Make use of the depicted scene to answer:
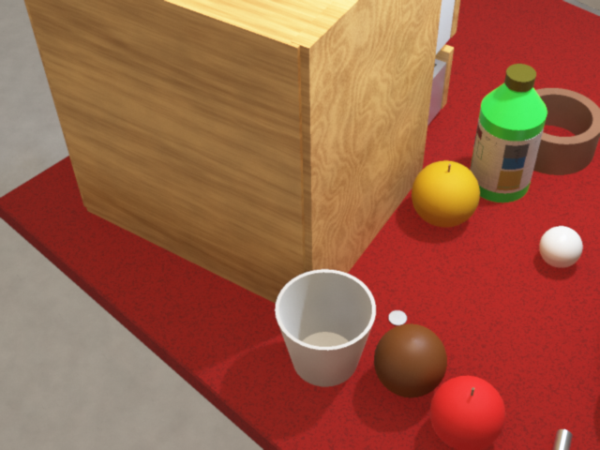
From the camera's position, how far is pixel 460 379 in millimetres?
752

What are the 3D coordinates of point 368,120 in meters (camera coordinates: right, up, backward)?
(0.063, 0.095, -0.787)

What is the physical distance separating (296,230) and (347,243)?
105 mm

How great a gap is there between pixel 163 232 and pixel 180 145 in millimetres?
150

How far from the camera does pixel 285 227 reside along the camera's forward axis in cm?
78.3

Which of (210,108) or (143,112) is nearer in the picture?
(210,108)

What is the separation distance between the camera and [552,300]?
87.6 centimetres

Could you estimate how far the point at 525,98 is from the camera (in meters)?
0.885

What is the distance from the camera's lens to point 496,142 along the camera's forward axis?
913 millimetres

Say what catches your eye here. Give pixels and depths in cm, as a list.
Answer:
- coin (397, 318): 86.2 cm
- bottle (508, 136): 90.0 cm

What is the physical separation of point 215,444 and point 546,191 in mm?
1038

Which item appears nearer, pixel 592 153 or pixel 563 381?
pixel 563 381

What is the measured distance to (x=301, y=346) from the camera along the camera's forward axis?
0.751m

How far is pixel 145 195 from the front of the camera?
2.895 feet

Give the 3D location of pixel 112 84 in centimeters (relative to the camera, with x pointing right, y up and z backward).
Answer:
(-17.1, 12.8, -78.7)

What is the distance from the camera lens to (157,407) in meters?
1.838

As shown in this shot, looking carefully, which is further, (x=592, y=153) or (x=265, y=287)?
(x=592, y=153)

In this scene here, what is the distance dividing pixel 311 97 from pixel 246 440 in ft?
4.100
